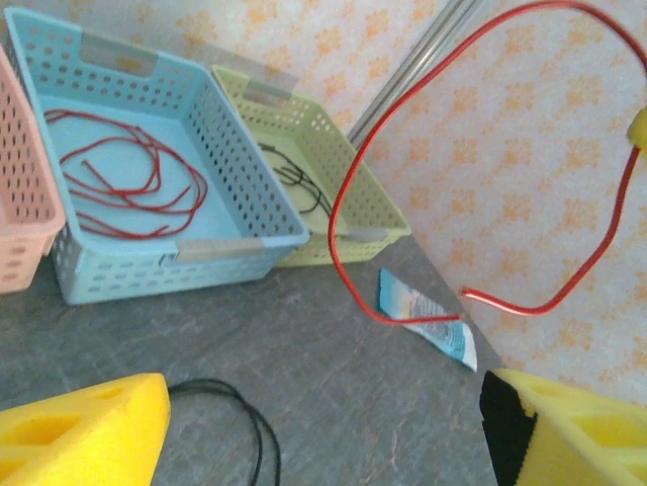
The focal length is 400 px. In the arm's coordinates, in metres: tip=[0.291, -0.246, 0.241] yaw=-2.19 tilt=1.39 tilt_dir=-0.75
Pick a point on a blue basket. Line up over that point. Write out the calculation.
Blue basket: pixel (248, 225)
Where the gripper would land: below the image
Gap right in the image ≈ 0.030 m
Gap up in the image ≈ 0.314 m
Image right, in the arm's axes = (cos(yaw), sin(yaw)) = (cos(-2.19), sin(-2.19)) = (-0.580, -0.814)
Image up, in the arm's axes = (-sin(yaw), cos(yaw)) = (0.814, -0.580)
Move = gap right × image right + gap up × image up = 0.030 × (-0.580, -0.814) + 0.314 × (0.814, -0.580) = (0.238, -0.207) m
New position = tip + move = (0.291, -0.246) + (0.238, -0.207) = (0.529, -0.453) m
Length of the move = √(0.238² + (-0.207)²) = 0.315 m
Lined up to begin with (within 0.02 m)? 0.315 ≥ 0.02, so no
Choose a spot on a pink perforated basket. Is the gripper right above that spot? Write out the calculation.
Pink perforated basket: pixel (18, 176)
Where the gripper would land: below the image
Gap right in the image ≈ -0.157 m
Gap up in the image ≈ 0.212 m
Image right, in the arm's axes = (cos(yaw), sin(yaw)) = (cos(-2.19), sin(-2.19)) = (-0.580, -0.814)
Image up, in the arm's axes = (-sin(yaw), cos(yaw)) = (0.814, -0.580)
Move = gap right × image right + gap up × image up = -0.157 × (-0.580, -0.814) + 0.212 × (0.814, -0.580) = (0.264, 0.005) m
New position = tip + move = (0.291, -0.246) + (0.264, 0.005) = (0.555, -0.241) m
Length of the move = √(0.264² + 0.005²) = 0.264 m
Lined up (within 0.02 m)? 0.264 ≥ 0.02, so no
